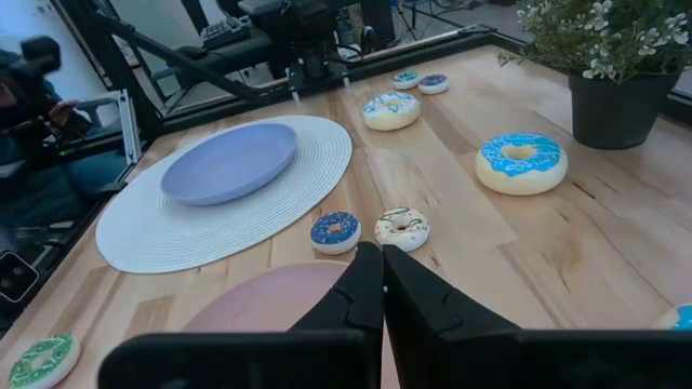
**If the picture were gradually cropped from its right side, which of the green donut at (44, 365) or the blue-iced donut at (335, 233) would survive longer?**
The green donut.

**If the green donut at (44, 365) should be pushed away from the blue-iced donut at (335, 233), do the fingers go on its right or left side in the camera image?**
Right.

